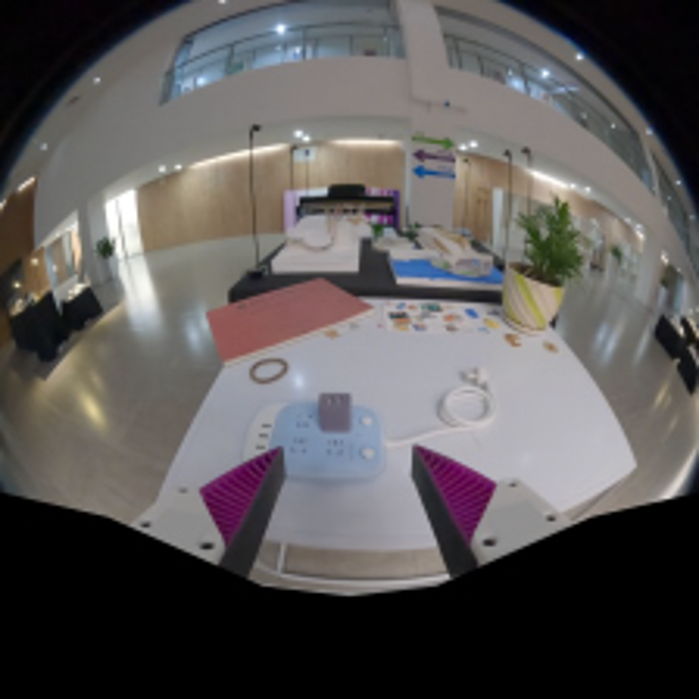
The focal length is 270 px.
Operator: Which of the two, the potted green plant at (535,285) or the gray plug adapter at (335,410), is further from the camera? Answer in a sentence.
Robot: The potted green plant is the more distant one.
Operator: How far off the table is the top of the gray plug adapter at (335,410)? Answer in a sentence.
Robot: Its top is 8 cm up.
